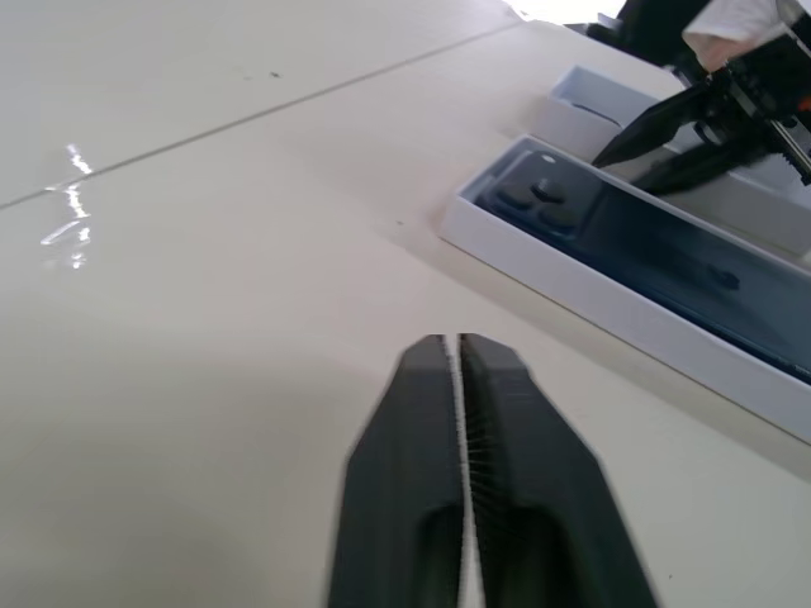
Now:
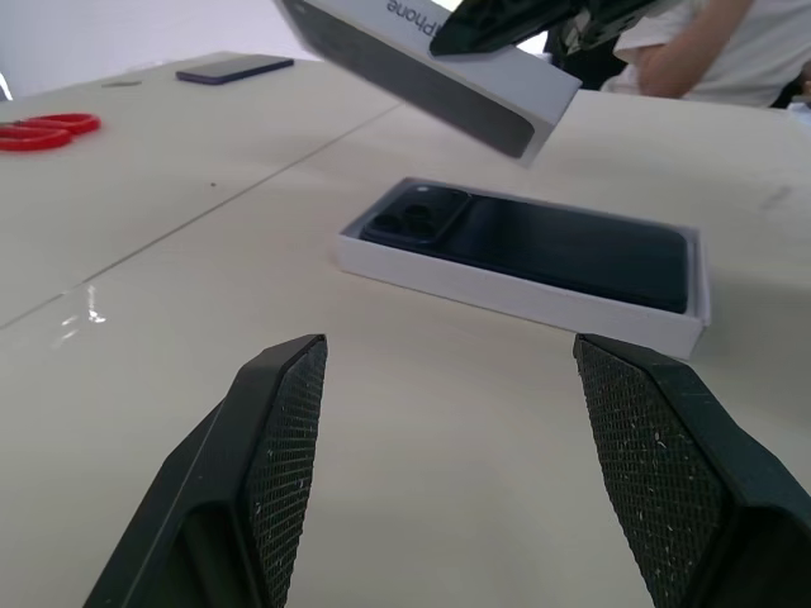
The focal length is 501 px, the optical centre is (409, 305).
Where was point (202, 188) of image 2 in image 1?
[261, 75]
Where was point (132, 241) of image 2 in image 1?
[172, 126]
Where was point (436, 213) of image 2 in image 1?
[568, 196]
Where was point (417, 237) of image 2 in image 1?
[552, 226]
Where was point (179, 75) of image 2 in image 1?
out of view
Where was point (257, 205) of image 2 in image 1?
[331, 119]
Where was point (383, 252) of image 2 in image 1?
[509, 235]
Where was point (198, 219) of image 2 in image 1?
[257, 118]
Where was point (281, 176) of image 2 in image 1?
[359, 87]
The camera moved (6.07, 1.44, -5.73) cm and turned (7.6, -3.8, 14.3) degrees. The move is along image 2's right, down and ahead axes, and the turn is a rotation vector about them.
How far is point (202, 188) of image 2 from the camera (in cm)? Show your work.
Same point in image 1: (261, 75)
Lens distortion: small
With the camera's turn undone = (261, 75) rotated by (-7.6, 3.8, -14.3) degrees = (261, 190)
Shift in x = 261 - 202 = 59 px
Pixels from centre = 261 - 409 = -148 px
Depth = (focal length × move right - pixels from centre × move ahead) / shift = (501 × 6.07 - (-148) × (-5.73)) / 59 = (3041.07 - 848.04) / 59 = 2193.03 / 59 = 37.2 cm
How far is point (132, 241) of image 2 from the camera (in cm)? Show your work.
Same point in image 1: (172, 126)
Lens distortion: small
With the camera's turn undone = (172, 126) rotated by (-7.6, 3.8, -14.3) degrees = (191, 257)
Shift in x = 191 - 132 = 59 px
Pixels from centre = 191 - 409 = -218 px
Depth = (focal length × move right - pixels from centre × move ahead) / shift = (501 × 6.07 - (-218) × (-5.73)) / 59 = (3041.07 - 1249.14) / 59 = 1791.93 / 59 = 30.4 cm
